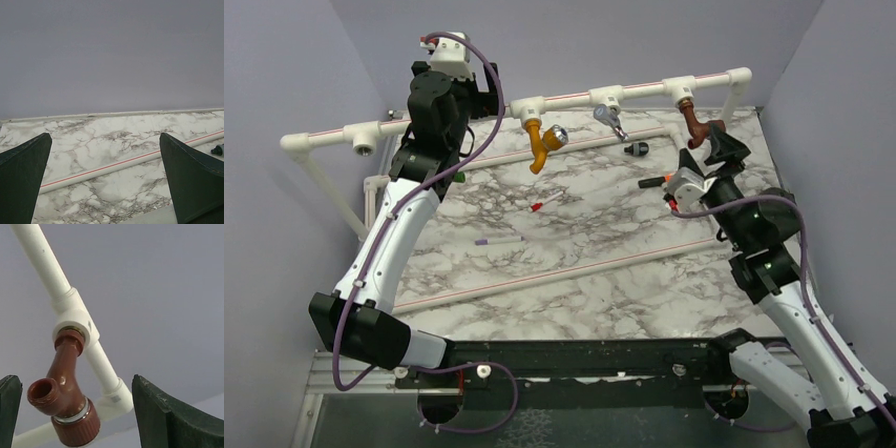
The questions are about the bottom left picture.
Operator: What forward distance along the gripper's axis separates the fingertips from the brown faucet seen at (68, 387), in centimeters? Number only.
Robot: 0.7
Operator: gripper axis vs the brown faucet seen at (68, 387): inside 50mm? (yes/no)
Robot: Yes
